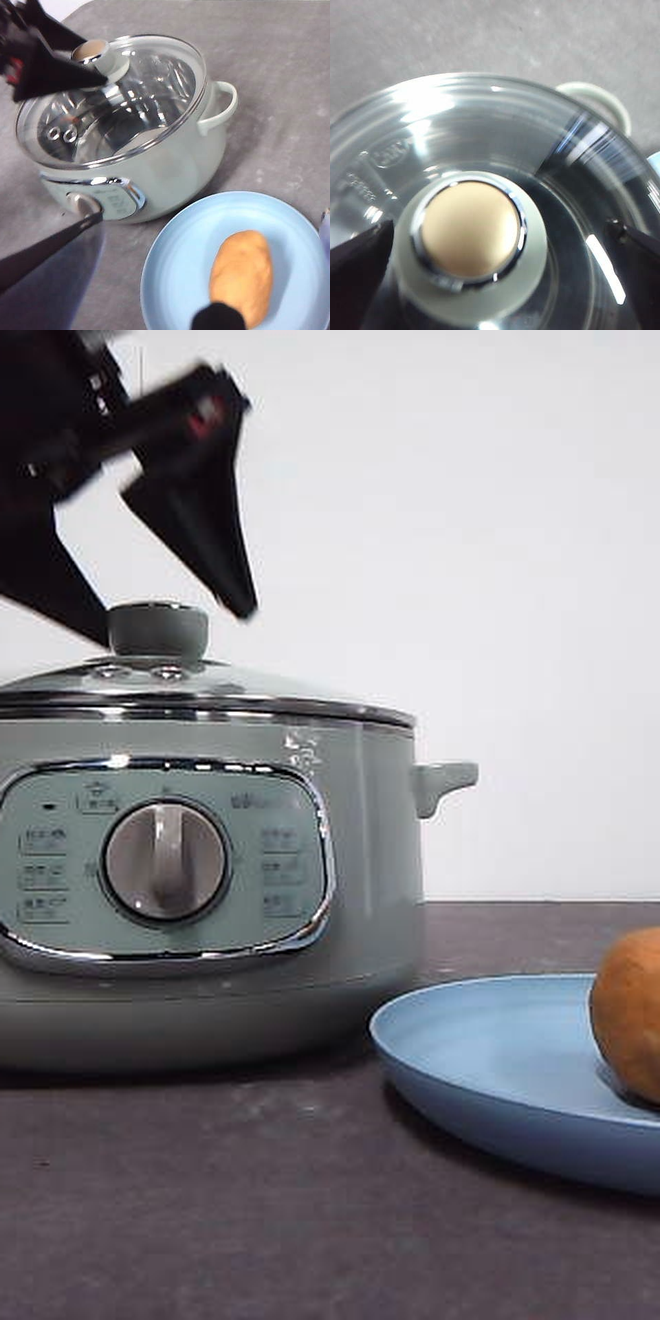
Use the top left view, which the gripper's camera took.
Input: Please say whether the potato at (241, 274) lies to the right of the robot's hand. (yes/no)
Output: Yes.
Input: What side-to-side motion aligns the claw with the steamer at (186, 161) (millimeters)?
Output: About 30 mm to the left, I think.
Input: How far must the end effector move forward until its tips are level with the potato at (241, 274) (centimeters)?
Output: Roughly 12.2 cm ahead of the tips.
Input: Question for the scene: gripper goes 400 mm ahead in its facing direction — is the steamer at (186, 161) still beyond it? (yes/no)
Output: No.
